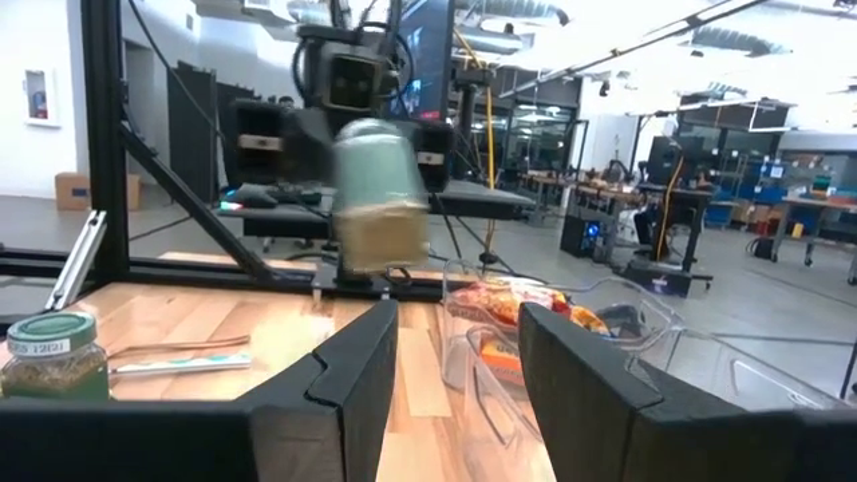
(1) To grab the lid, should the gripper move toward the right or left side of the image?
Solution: left
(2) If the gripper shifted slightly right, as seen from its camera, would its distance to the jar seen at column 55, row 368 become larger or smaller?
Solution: larger
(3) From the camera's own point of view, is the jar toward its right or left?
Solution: left
